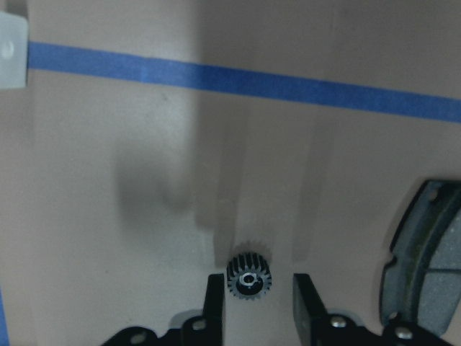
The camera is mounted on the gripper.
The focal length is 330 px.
* **the bearing gear at (248, 277) sideways correction:** left by 0.004 m
* **forward fingertip travel left to the bearing gear at (248, 277):** 0.006 m
